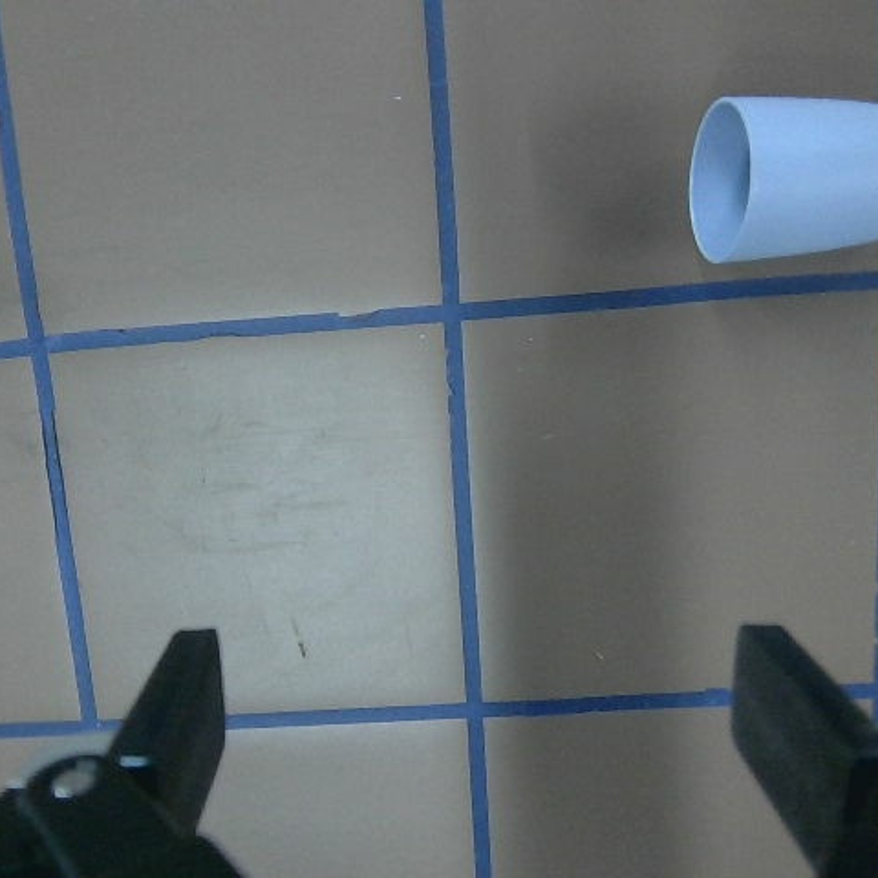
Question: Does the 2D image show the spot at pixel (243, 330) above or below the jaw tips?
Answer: above

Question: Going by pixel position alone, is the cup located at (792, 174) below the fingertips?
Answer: no

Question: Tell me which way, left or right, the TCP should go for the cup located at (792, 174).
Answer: right

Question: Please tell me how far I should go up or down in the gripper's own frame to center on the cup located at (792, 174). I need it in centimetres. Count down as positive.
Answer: -10.7

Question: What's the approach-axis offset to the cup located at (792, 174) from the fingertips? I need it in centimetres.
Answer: 26.0

